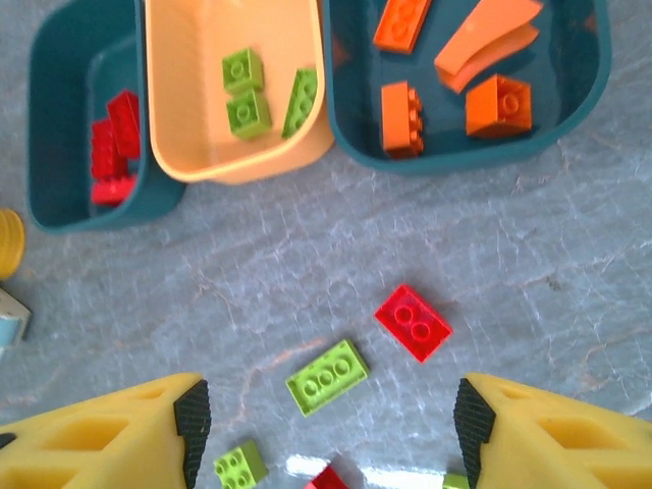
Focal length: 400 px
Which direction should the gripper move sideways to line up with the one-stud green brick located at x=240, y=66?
left
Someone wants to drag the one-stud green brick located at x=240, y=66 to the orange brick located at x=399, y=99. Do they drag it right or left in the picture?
right
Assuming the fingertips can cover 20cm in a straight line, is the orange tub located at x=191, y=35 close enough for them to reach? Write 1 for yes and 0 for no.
0
